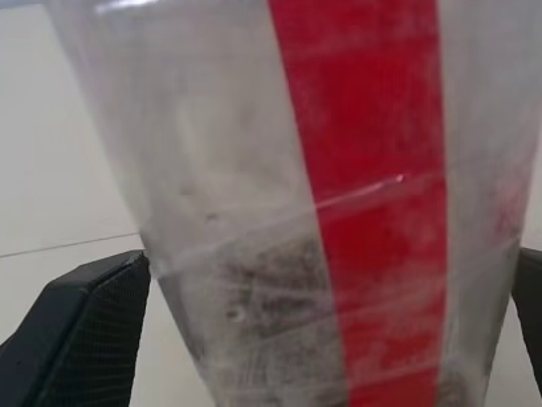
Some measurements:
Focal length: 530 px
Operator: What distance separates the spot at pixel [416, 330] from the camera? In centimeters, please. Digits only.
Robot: 7.0
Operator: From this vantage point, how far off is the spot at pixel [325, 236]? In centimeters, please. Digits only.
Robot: 6.1
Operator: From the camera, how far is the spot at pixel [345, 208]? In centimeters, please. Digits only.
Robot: 6.0
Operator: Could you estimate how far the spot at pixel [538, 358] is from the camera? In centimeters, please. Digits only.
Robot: 8.1
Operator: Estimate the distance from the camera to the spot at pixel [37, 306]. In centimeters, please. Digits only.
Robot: 7.2
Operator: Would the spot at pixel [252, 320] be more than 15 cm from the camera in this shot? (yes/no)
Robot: No
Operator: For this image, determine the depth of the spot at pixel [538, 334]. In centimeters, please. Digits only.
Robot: 8.2
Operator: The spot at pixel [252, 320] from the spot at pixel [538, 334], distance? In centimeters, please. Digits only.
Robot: 4.7
